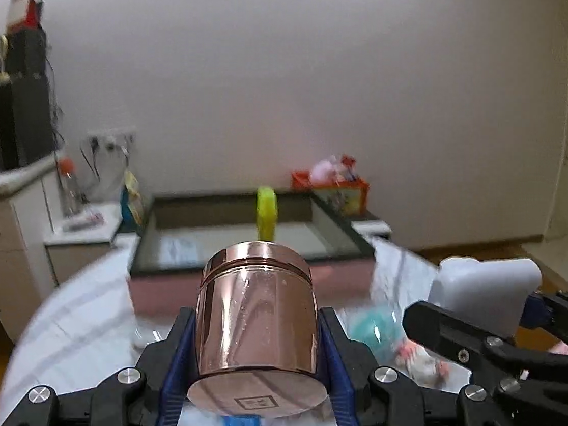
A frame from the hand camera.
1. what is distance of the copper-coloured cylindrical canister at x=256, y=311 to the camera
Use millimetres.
95 mm
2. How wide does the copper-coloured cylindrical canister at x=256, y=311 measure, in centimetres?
4.0 cm
